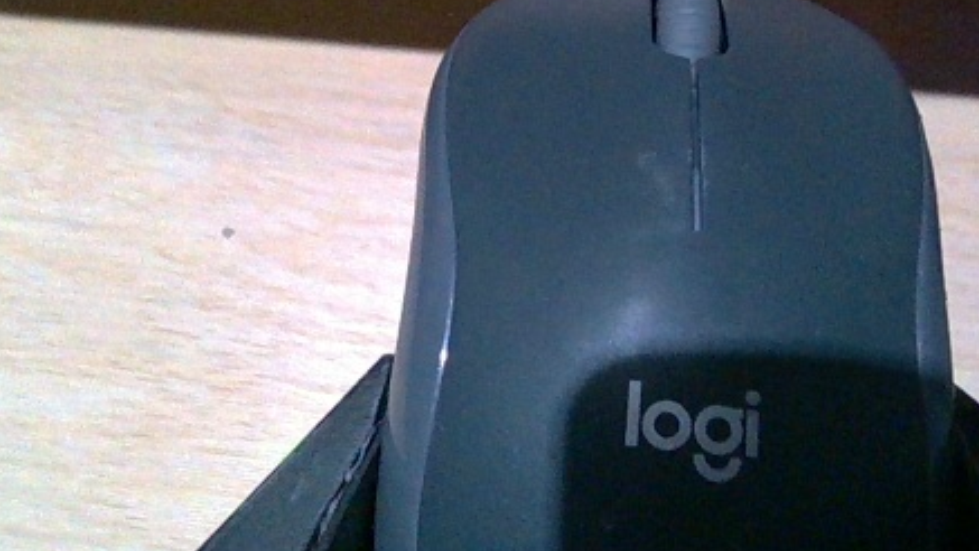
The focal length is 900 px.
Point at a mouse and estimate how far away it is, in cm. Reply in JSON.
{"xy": [664, 475], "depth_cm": 7.5}
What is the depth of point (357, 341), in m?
0.177
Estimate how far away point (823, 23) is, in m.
0.103
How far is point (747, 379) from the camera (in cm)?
7.8
